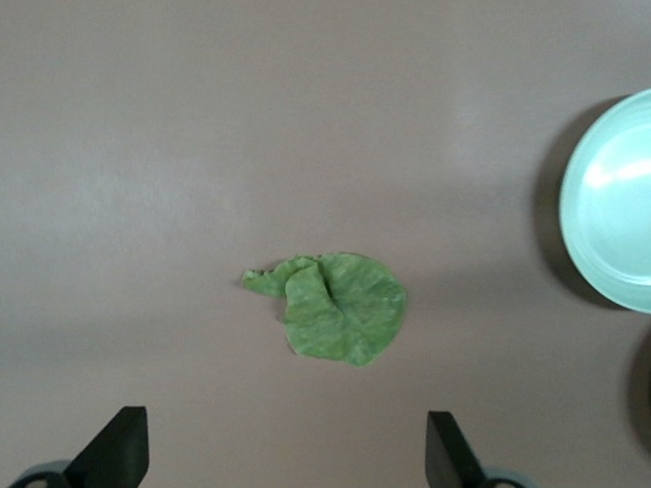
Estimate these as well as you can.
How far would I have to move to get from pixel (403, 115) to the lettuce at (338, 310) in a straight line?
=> About 18.4 cm apart.
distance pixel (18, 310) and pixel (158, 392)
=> Best guess: 14.7 cm.
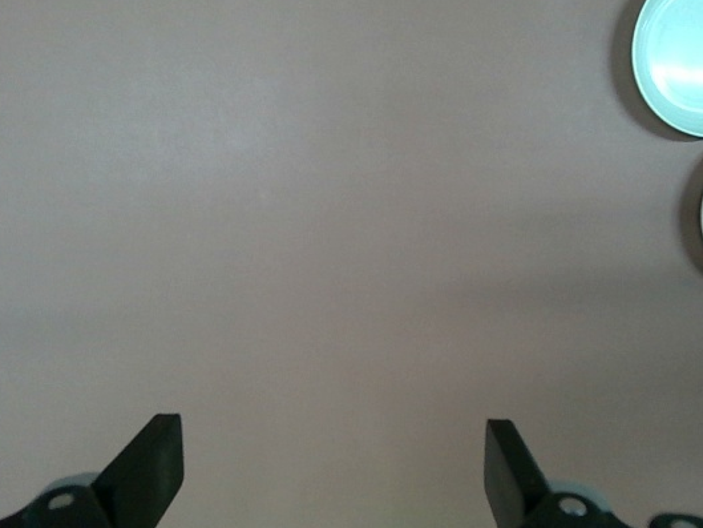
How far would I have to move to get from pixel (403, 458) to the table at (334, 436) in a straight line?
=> About 9.4 cm apart.
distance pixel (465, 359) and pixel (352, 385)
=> Best guess: 14.5 cm.
